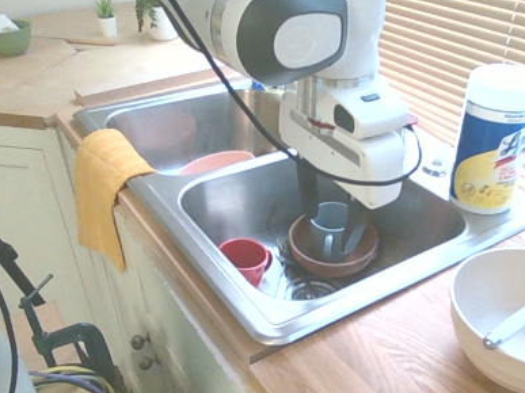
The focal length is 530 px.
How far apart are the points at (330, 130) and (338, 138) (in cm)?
1.3
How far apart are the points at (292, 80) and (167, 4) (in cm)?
14.7
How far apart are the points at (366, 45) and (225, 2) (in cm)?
14.3
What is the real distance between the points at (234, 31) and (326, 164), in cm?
20.6
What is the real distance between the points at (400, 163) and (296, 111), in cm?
16.1
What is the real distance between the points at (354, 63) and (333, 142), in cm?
9.7
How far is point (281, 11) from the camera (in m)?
0.430
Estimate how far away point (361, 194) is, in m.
0.568
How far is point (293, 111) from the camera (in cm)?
64.3
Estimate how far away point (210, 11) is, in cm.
47.1
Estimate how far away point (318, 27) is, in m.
0.452
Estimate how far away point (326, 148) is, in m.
0.601
